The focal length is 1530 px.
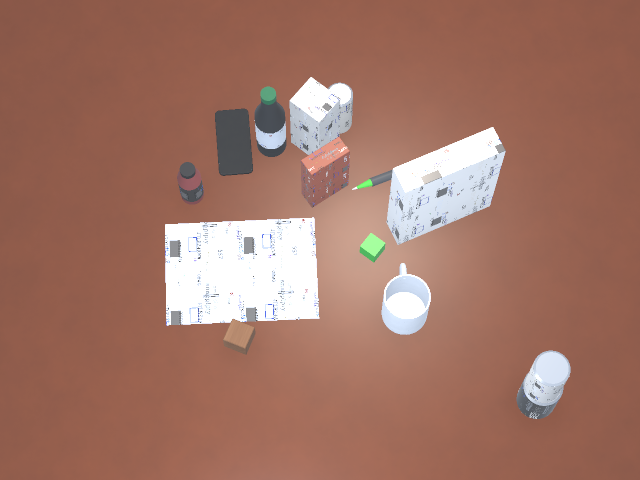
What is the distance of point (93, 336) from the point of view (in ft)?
9.711

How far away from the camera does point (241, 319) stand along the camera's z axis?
9.751ft

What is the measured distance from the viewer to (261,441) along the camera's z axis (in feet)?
9.477

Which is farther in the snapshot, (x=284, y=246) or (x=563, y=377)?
(x=284, y=246)

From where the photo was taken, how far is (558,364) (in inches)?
106.35

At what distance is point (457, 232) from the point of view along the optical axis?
3.036 meters

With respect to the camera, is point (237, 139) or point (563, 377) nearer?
point (563, 377)

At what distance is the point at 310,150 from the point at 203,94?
26.2 centimetres

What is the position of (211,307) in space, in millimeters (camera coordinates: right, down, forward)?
(-211, 132, 2980)

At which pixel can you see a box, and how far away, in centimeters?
(314,116), 290.7 centimeters

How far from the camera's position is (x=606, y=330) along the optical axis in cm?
296.5

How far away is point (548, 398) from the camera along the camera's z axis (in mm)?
2770

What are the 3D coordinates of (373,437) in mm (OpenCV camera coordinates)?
(101, 373, 2891)

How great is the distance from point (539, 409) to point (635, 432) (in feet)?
0.681

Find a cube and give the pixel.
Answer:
[239,336]

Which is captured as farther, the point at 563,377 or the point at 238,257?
the point at 238,257

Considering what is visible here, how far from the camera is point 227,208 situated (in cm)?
305.3

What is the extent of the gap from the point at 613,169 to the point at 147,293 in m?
0.965

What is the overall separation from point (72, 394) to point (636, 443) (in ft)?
3.524
